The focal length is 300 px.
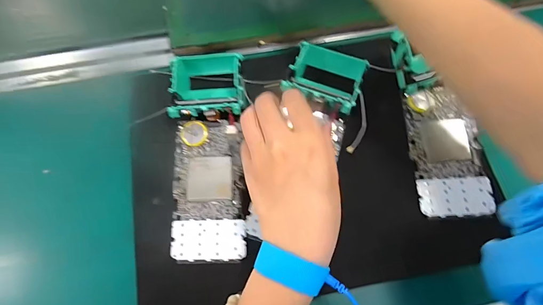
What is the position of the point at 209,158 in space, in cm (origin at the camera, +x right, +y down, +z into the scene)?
(-5.8, 0.6, 28.0)

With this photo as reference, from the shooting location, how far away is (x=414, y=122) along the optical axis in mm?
297

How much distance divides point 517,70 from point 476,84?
0.085 feet

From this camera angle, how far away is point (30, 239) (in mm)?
1027

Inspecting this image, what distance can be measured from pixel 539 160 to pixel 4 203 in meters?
1.321

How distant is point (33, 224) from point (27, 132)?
324 millimetres

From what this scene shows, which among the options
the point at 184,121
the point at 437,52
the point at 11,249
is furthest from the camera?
the point at 11,249

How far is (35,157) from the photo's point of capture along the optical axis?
3.463 feet

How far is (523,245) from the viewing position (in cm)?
17.5

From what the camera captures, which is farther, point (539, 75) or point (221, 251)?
point (221, 251)

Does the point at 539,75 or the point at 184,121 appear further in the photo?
the point at 184,121

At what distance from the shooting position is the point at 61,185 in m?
1.111

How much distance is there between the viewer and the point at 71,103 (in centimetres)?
110.9

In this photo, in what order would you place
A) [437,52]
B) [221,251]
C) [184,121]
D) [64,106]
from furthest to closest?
[64,106], [184,121], [221,251], [437,52]

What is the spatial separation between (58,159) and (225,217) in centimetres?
111.5

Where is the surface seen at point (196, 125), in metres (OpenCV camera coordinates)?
(-0.072, -0.026, 0.287)

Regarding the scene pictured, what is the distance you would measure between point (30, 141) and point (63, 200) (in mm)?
240

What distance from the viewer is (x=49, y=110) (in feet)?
3.502

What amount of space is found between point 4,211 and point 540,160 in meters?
1.311

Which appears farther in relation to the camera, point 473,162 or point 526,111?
point 473,162

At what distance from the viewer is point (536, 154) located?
19.3 centimetres

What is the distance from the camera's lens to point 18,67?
1.099 ft

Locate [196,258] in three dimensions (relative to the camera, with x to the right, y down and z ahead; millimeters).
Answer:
(-66, 93, 260)
